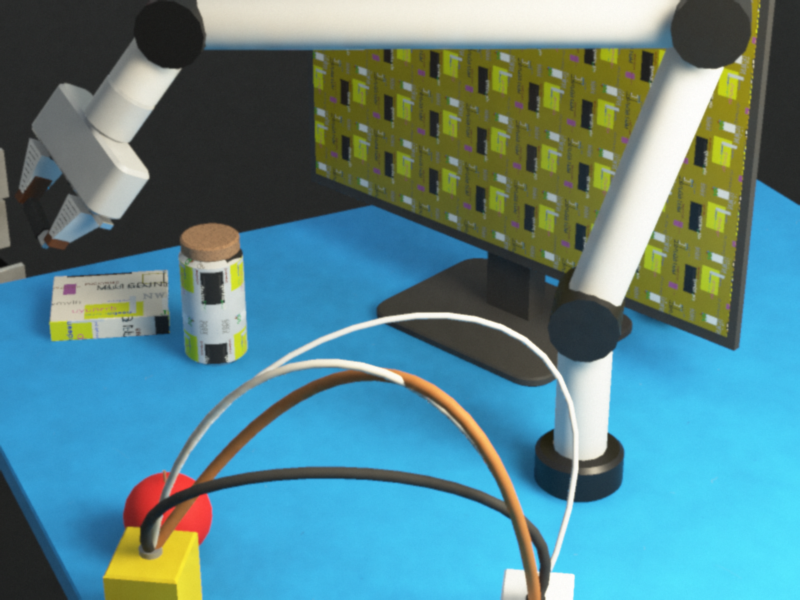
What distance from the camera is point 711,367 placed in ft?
5.53

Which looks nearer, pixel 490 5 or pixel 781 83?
pixel 490 5

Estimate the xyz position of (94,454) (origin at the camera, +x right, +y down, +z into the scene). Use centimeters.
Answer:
(-27.1, 13.7, 155.4)

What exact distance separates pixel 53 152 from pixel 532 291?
20.15 inches

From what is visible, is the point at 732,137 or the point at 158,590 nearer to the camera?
the point at 158,590

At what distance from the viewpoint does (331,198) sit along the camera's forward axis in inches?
164.21

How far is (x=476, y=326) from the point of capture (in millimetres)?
1736

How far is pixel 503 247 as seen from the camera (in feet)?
5.64

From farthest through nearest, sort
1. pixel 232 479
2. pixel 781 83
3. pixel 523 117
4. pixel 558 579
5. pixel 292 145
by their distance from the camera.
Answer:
pixel 781 83
pixel 292 145
pixel 523 117
pixel 558 579
pixel 232 479

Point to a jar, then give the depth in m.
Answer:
(213,294), 1.645 m

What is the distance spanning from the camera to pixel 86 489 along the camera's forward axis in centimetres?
150.6

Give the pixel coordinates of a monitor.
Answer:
(539,182)

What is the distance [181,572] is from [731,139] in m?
0.59

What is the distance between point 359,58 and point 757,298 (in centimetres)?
47.7

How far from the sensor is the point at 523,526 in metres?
1.21

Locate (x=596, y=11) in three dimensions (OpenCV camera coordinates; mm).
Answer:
(146, -215, 1306)

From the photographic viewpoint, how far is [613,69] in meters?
1.54

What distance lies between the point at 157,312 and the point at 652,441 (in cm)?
50.9

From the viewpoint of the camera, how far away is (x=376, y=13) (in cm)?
135.4
